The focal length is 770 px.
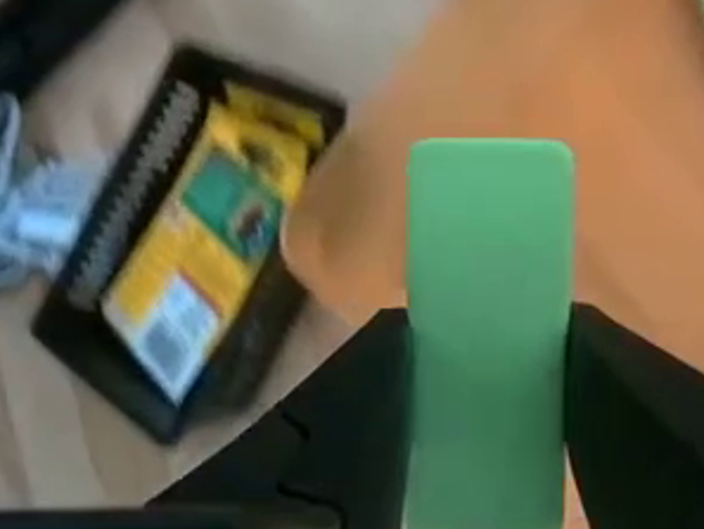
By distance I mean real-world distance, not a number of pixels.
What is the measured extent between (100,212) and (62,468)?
13.7 centimetres

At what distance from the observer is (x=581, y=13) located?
321mm

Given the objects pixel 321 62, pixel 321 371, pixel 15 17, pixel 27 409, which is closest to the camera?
pixel 321 371

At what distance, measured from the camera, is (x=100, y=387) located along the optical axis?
34.2cm

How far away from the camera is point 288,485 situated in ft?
0.21

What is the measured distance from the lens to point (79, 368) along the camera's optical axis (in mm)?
351

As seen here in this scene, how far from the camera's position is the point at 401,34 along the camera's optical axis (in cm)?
37.0

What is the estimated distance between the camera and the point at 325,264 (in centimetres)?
34.5

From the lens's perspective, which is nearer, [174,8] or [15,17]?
[174,8]

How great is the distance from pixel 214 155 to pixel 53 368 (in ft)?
0.53

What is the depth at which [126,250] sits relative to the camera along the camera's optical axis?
14.94 inches

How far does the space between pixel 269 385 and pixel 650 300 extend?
172 millimetres

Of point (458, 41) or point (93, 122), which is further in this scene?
point (93, 122)

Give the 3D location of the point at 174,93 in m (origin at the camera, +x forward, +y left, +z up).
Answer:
(0.372, 0.083, 0.081)

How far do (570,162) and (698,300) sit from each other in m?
0.20

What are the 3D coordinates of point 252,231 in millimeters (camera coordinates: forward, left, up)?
(340, 42, 15)

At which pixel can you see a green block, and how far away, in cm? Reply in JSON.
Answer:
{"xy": [487, 309], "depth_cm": 10.2}

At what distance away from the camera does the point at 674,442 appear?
72 mm
